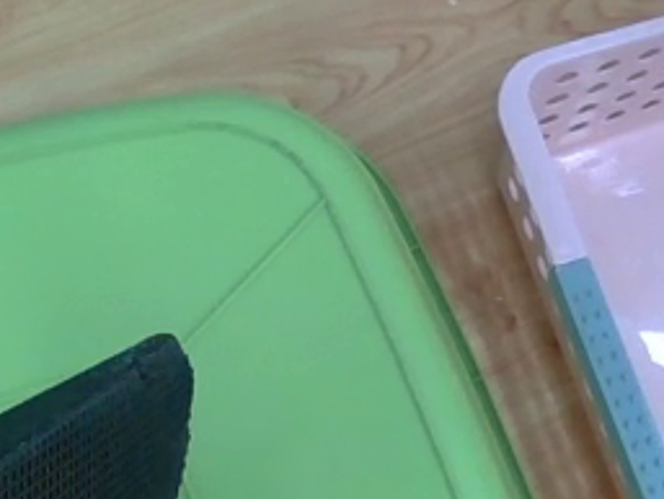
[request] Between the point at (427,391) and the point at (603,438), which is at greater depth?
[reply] I think the point at (603,438).
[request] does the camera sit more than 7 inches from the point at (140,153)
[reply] yes
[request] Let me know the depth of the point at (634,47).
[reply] It's about 13.4 inches away.
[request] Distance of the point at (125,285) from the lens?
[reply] Depth: 12.5 inches.
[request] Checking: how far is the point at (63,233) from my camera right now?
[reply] Maybe 12.7 inches.
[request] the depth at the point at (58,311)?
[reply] Roughly 12.5 inches from the viewpoint.
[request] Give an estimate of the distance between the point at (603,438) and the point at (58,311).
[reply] Just about 7.2 inches.
